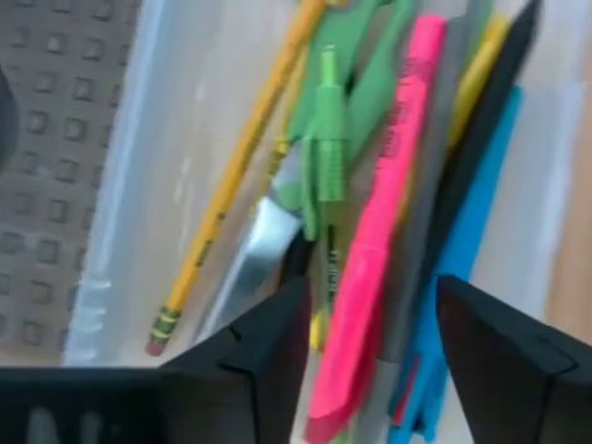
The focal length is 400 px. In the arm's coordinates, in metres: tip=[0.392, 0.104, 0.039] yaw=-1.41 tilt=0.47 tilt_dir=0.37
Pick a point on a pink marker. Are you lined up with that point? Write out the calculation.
Pink marker: pixel (386, 234)
Spot straight below the gripper: (377, 293)
Offset right in the image ~ 0.003 m
Offset up in the image ~ 0.018 m
Image right, in the arm's axes = (cos(yaw), sin(yaw)) = (cos(-1.41), sin(-1.41)) = (0.160, -0.987)
Image up, in the arm's axes = (-sin(yaw), cos(yaw)) = (0.987, 0.160)
Move = offset right * image right + offset up * image up = 0.003 * (0.160, -0.987) + 0.018 * (0.987, 0.160) = (0.018, 0.000) m
Target = tip + move = (0.392, 0.104) + (0.018, 0.000) = (0.410, 0.104) m
Length of the move = sqrt(0.018**2 + 0.000**2) = 0.018 m
Lined up (within 0.02 m)? 0.018 < 0.02, so yes
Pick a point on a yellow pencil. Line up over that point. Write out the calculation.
Yellow pencil: pixel (232, 185)
Spot straight below the gripper: (377, 293)
Offset right in the image ~ -0.055 m
Offset up in the image ~ 0.039 m
Image right, in the arm's axes = (cos(yaw), sin(yaw)) = (cos(-1.41), sin(-1.41)) = (0.160, -0.987)
Image up, in the arm's axes = (-sin(yaw), cos(yaw)) = (0.987, 0.160)
Move = offset right * image right + offset up * image up = -0.055 * (0.160, -0.987) + 0.039 * (0.987, 0.160) = (0.030, 0.061) m
Target = tip + move = (0.392, 0.104) + (0.030, 0.061) = (0.422, 0.165) m
Length of the move = sqrt(0.030**2 + 0.061**2) = 0.068 m
Lined up to begin with (within 0.02 m)? 0.068 >= 0.02, so no
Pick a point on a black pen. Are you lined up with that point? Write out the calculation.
Black pen: pixel (491, 123)
Spot straight below the gripper: (377, 293)
Offset right in the image ~ 0.037 m
Offset up in the image ~ 0.054 m
Image right, in the arm's axes = (cos(yaw), sin(yaw)) = (cos(-1.41), sin(-1.41)) = (0.160, -0.987)
Image up, in the arm's axes = (-sin(yaw), cos(yaw)) = (0.987, 0.160)
Move = offset right * image right + offset up * image up = 0.037 * (0.160, -0.987) + 0.054 * (0.987, 0.160) = (0.059, -0.028) m
Target = tip + move = (0.392, 0.104) + (0.059, -0.028) = (0.451, 0.076) m
Length of the move = sqrt(0.059**2 + (-0.028)**2) = 0.065 m
Lined up (within 0.02 m)? 0.065 >= 0.02, so no
